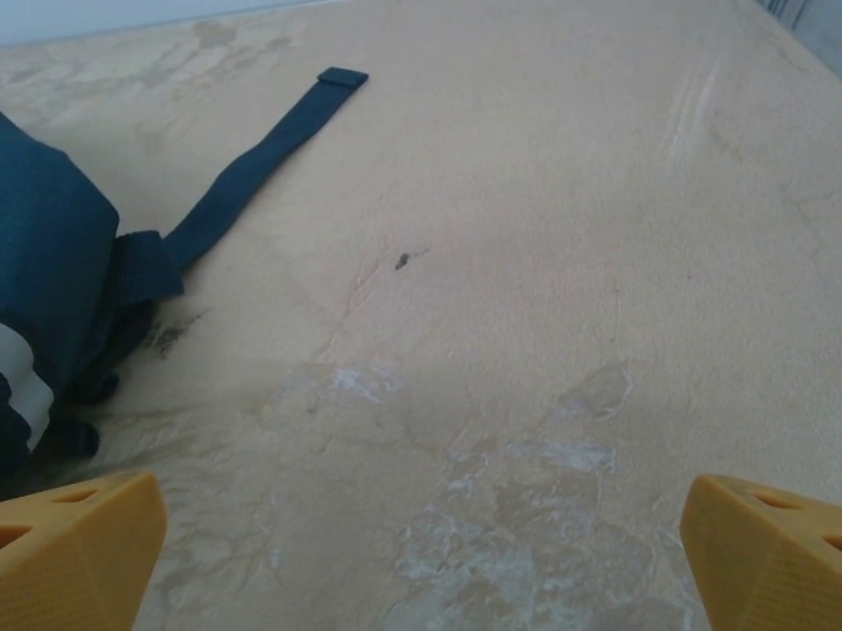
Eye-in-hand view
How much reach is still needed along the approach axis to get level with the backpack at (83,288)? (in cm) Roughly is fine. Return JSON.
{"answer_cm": 7}

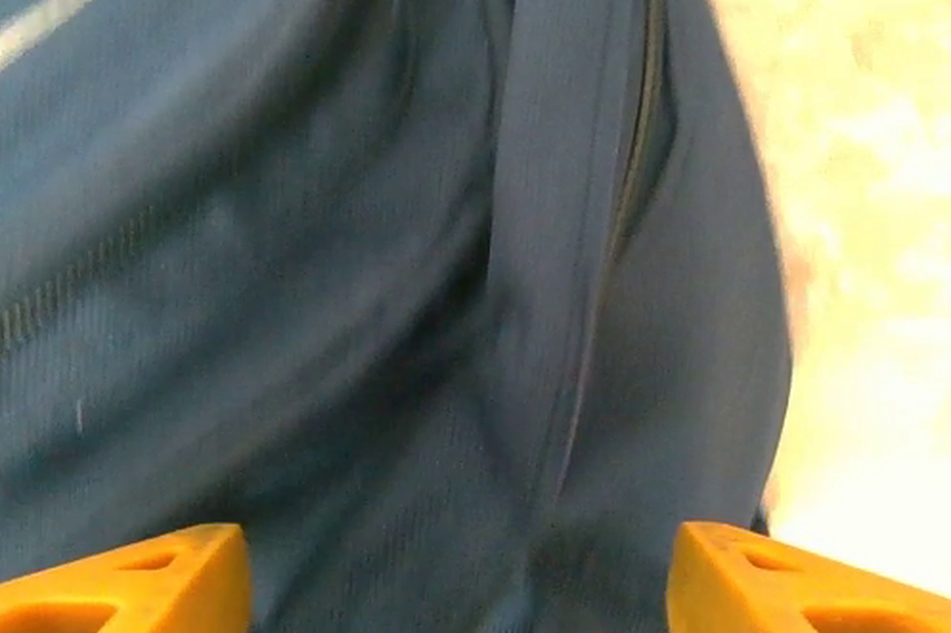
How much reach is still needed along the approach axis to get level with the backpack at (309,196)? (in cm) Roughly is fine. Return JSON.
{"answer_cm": 9}

